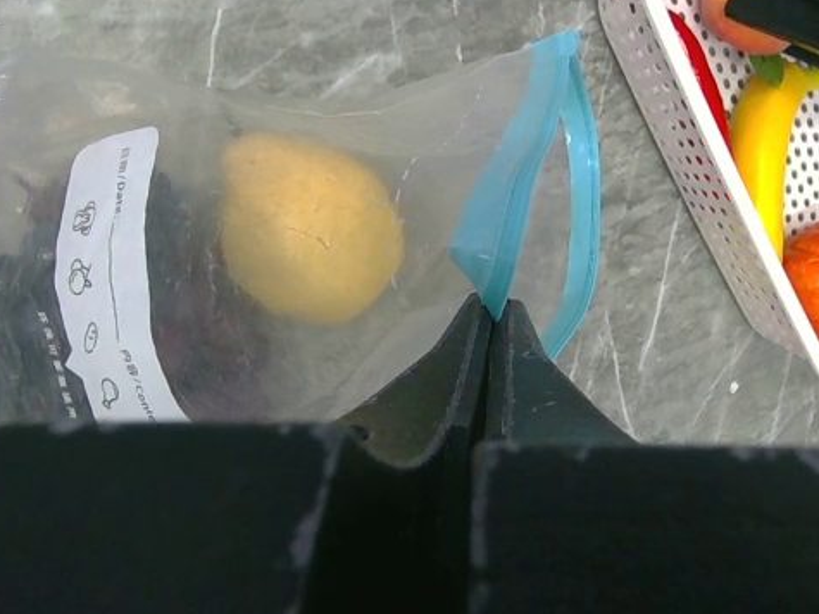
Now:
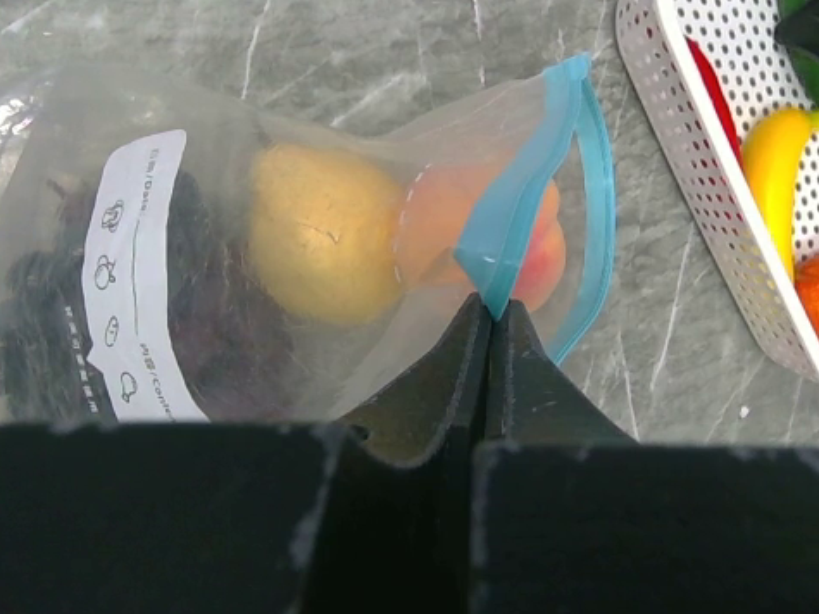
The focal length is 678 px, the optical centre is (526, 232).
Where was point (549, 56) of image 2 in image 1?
[529, 30]
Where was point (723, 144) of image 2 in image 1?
[709, 121]
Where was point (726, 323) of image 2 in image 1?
[715, 300]
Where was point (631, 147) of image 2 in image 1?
[616, 124]
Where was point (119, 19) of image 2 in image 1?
[71, 5]
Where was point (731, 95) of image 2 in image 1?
[719, 68]
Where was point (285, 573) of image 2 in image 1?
on the gripper
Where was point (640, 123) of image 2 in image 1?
[625, 99]
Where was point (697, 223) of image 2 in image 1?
[684, 200]
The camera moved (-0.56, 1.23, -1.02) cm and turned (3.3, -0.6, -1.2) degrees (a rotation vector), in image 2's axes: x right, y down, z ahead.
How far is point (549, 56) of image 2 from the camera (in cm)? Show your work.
Same point in image 1: (529, 30)
Lens distortion: small
Without the rotation = (529, 30) rotated by (-3.3, 0.6, 1.2) degrees = (540, 72)
Parallax in y = 72 − 56 = 16 px
Pixels from centre = 72 − 232 = -160 px
Depth = (focal length × move down − pixels from centre × move ahead) ÷ parallax = (678 × 1.23 − (-160) × (-1.02)) ÷ 16 = (833.94 − 163.2) ÷ 16 = 670.74 ÷ 16 = 41.9 cm
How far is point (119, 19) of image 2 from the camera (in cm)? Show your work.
Same point in image 1: (71, 5)
Lens distortion: small
Without the rotation = (71, 5) rotated by (-3.3, 0.6, 1.2) degrees = (93, 40)
Parallax in x = 93 − 119 = -26 px
Pixels from centre = 93 − 526 = -433 px
Depth = (focal length × move right − pixels from centre × move ahead) ÷ parallax = (678 × (-0.56) − (-433) × (-1.02)) ÷ (-26) = (-379.68 − 441.66) ÷ (-26) = -821.34 ÷ (-26) = 31.6 cm
